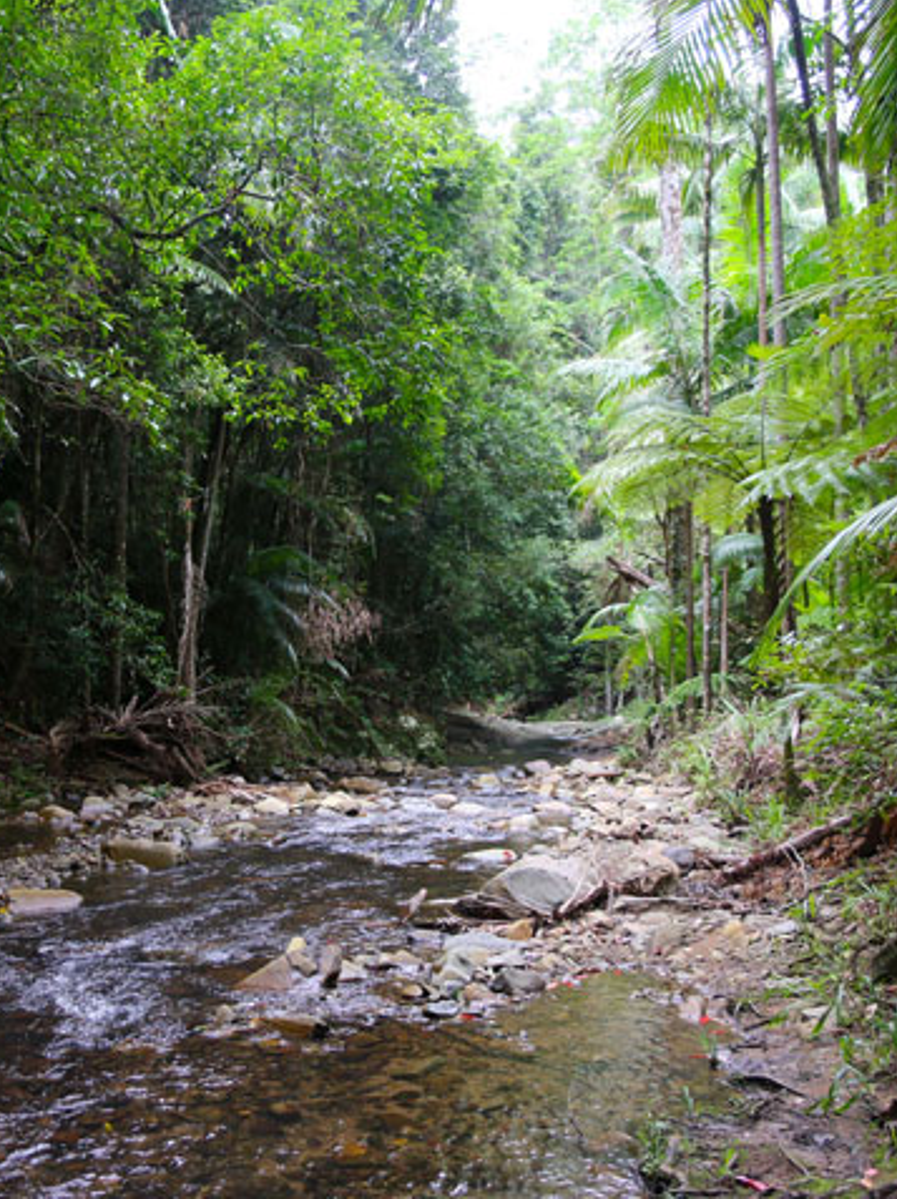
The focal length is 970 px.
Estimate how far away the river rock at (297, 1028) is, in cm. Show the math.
Edges: (257, 1023), (329, 1030)
Real span ≈ 29.6 cm
Span in the image = √((329 − 257)² + (1030 − 1023)²) = 72 px
Depth = focal length × real span ÷ span in the image = 970 × 29.6 ÷ 72 = 398.8 cm
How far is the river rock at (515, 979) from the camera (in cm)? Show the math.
Edges: (491, 980), (547, 985)
Real span ≈ 25.8 cm
Span in the image = √((547 − 491)² + (985 − 980)²) = 56 px
Depth = focal length × real span ÷ span in the image = 970 × 25.8 ÷ 56 = 446.9 cm
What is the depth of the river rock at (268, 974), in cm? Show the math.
Edges: (237, 989), (288, 957)
Real span ≈ 28.8 cm
Span in the image = √((288 − 237)² + (989 − 957)²) = 60 px
Depth = focal length × real span ÷ span in the image = 970 × 28.8 ÷ 60 = 465.6 cm
